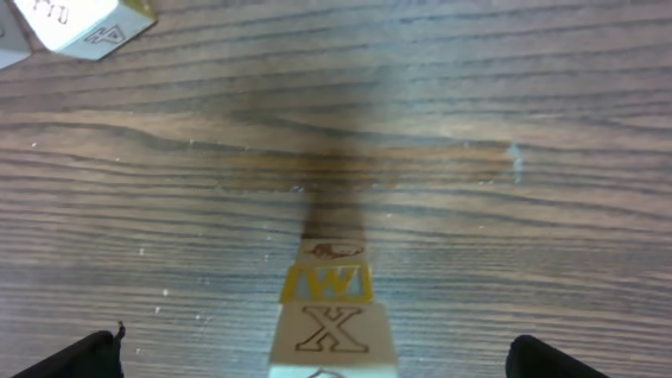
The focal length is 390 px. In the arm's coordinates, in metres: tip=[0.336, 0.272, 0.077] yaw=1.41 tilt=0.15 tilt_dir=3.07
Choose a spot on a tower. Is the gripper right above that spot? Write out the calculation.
Tower: at (329, 327)
Going straight down, the gripper lands at: (322, 353)
Offset right in the image ≈ 0.001 m
Offset up in the image ≈ 0.001 m
Image right, in the arm's axes = (cos(yaw), sin(yaw)) = (cos(1.41), sin(1.41)) = (0.160, 0.987)
Image up, in the arm's axes = (-sin(yaw), cos(yaw)) = (-0.987, 0.160)
Move = offset right × image right + offset up × image up = 0.001 × (0.160, 0.987) + 0.001 × (-0.987, 0.160) = (-0.001, 0.001) m
Target = tip + move = (0.336, 0.272) + (-0.001, 0.001) = (0.335, 0.273) m
Distance to move = √((-0.001)² + 0.001²) = 0.001 m
Lined up (within 0.02 m)? 0.001 < 0.02, so yes
